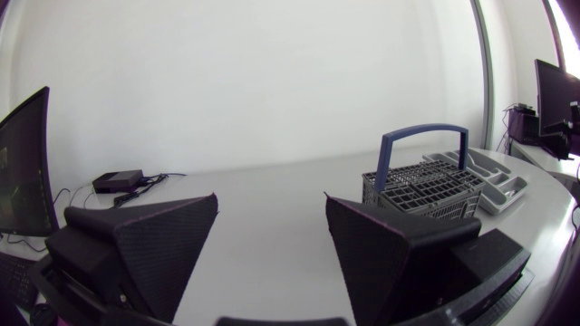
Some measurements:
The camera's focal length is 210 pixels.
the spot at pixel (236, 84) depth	72.8 cm
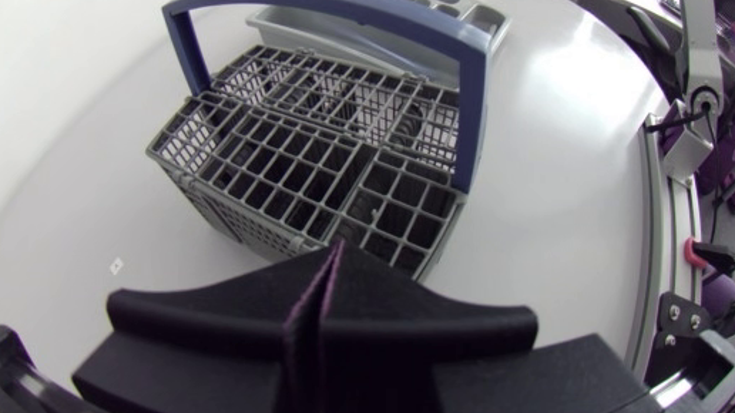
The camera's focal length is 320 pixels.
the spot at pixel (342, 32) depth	43.9 cm
